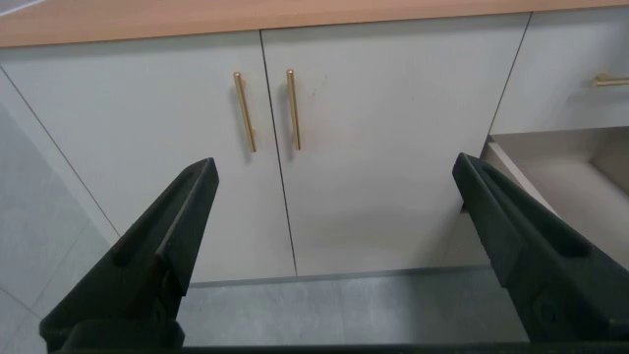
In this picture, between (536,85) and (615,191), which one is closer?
(536,85)

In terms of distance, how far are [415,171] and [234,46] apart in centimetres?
40.9

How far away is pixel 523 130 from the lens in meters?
0.595

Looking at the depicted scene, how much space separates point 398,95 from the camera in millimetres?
529

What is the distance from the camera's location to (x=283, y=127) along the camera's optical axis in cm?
55.5

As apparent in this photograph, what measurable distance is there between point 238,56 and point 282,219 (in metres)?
0.365

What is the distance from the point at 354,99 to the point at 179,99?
0.280 metres

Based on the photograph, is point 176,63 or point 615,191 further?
point 615,191

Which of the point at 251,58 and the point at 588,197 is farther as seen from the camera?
the point at 588,197

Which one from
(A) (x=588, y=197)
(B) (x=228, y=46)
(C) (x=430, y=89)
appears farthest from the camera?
(A) (x=588, y=197)

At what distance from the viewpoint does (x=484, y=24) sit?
0.460 meters

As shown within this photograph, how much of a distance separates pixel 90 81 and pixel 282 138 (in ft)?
0.994

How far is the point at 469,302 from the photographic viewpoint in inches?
35.55

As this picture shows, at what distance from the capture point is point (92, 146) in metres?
0.552

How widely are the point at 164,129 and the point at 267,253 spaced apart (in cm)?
39.0

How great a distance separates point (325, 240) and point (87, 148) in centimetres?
51.7

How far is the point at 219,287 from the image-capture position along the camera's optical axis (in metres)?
0.957

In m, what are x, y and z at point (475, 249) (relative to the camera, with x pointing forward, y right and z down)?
(0.842, 0.429, 0.183)

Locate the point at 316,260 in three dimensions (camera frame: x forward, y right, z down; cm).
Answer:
(82.5, 1.0, 20.6)

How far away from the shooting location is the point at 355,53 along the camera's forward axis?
1.564 ft

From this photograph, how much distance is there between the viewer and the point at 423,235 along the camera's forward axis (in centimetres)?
79.1

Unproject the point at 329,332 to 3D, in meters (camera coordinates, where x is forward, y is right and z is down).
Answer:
(0.861, 0.045, 0.412)

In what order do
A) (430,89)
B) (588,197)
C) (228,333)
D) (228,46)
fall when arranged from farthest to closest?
(228,333), (588,197), (430,89), (228,46)
